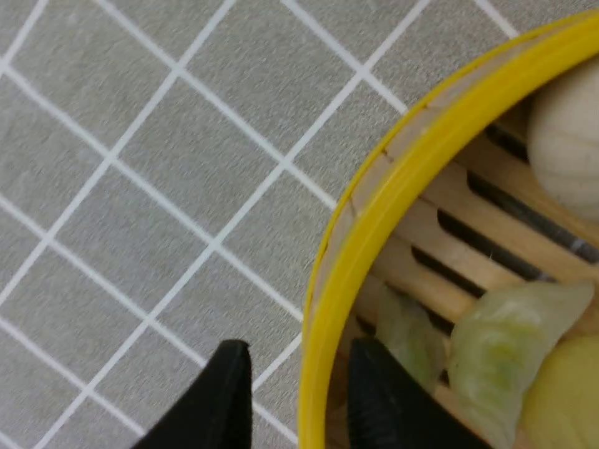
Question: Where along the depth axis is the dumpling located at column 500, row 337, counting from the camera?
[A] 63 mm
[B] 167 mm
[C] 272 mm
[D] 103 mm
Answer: [B]

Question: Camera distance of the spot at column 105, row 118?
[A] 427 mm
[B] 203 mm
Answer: [B]

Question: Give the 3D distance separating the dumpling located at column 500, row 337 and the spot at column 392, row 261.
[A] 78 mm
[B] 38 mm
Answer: [B]

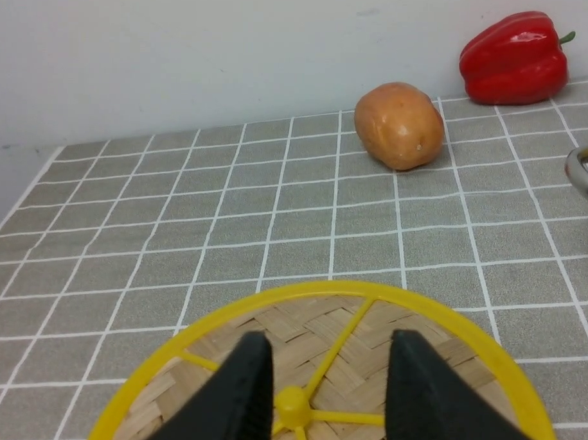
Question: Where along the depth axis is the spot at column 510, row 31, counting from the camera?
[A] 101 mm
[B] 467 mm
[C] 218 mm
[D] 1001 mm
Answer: [B]

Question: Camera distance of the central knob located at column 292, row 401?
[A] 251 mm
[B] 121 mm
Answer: [A]

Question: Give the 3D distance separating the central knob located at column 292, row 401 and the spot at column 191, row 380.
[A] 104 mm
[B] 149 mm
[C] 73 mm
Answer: [C]

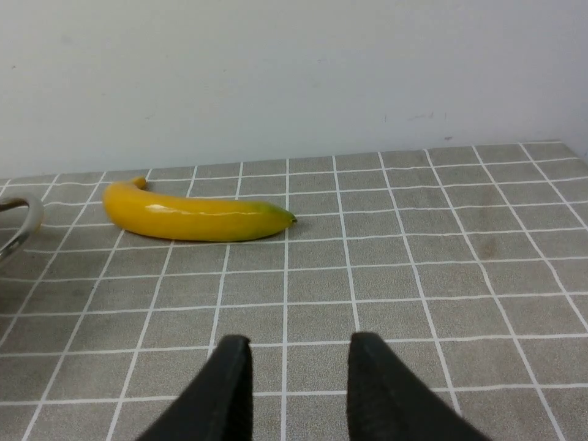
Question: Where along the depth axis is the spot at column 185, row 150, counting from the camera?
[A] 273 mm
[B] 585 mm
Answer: [B]

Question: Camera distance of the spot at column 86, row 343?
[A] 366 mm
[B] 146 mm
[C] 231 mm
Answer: [A]

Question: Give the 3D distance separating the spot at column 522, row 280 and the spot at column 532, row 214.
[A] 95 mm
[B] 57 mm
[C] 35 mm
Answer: [A]

